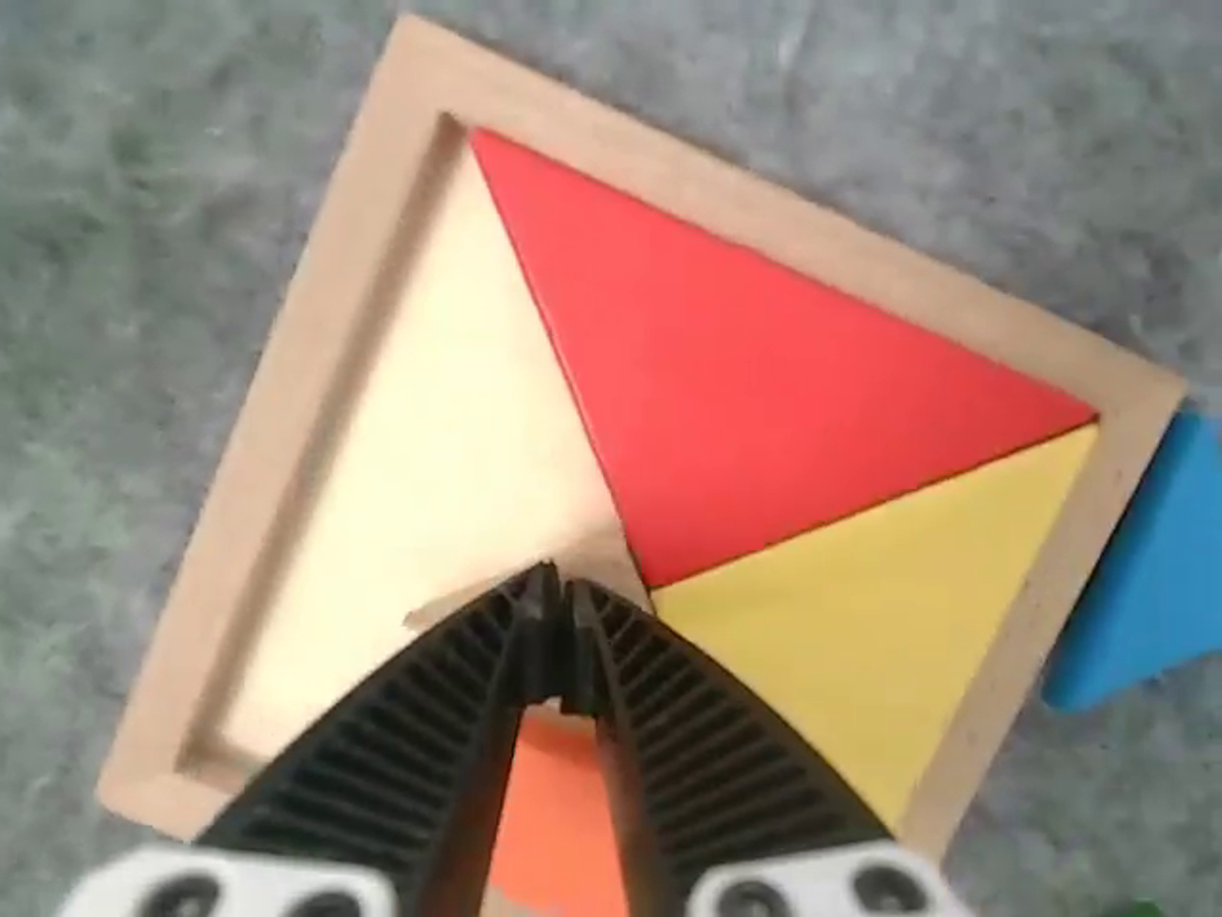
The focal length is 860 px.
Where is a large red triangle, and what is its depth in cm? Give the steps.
Location: (745, 365)
Endpoints: (645, 580), (786, 268)
Size in pixels = √((786 − 645)² + (580 − 268)²) = 342 px
Physical size ≈ 4.8 cm
Distance = focal length × physical size / size in pixels = 860 × 4.8 / 342 = 12.1 cm
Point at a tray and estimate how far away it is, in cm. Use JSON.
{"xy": [327, 325], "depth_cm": 12.0}
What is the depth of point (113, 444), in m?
0.13
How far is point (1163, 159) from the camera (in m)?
0.13
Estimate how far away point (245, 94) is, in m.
0.12
